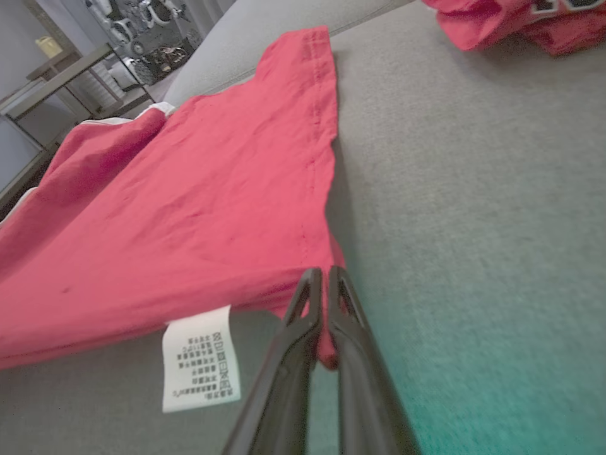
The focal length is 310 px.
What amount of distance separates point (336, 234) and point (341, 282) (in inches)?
2.49

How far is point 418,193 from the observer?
151mm

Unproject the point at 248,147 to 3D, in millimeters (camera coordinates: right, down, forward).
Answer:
(-38, -55, 223)

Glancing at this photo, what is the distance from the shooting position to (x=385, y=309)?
0.125 meters

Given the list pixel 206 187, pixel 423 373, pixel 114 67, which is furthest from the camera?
pixel 114 67

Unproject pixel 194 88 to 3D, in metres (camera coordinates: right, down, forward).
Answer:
(-0.218, -0.278, 0.659)

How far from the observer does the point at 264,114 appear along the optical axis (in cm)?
24.5

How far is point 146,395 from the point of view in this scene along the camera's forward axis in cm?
15.6

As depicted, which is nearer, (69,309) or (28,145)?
(69,309)

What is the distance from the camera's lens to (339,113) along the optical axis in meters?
0.221

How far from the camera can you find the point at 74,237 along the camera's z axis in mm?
227

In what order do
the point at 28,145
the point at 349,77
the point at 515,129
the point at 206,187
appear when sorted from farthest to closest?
the point at 28,145
the point at 349,77
the point at 206,187
the point at 515,129

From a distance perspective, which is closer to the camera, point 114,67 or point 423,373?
point 423,373

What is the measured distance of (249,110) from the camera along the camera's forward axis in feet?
0.862

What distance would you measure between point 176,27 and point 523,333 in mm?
3736

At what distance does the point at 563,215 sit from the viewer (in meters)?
0.116

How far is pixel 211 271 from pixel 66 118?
310.8 centimetres

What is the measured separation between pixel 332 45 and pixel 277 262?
0.279m

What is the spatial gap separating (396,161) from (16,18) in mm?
3941

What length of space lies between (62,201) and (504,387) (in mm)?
348

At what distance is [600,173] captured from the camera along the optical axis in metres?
0.118

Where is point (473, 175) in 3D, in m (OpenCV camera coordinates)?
(0.080, -0.024, 0.143)

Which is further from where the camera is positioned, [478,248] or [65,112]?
[65,112]
